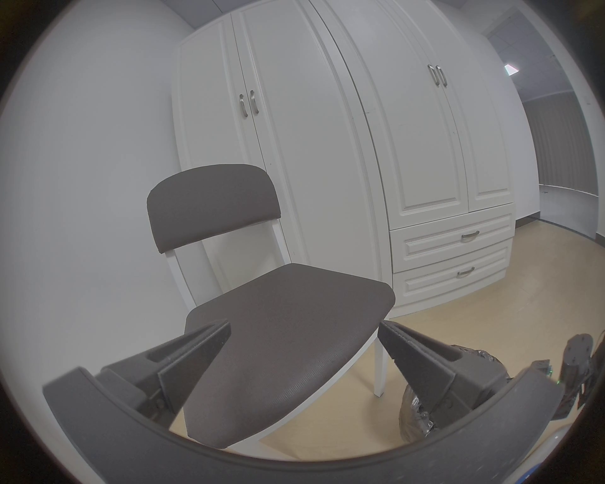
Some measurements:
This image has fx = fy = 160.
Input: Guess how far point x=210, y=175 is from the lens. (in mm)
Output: 415 millimeters.
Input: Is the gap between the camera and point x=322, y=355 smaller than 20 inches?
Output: Yes.
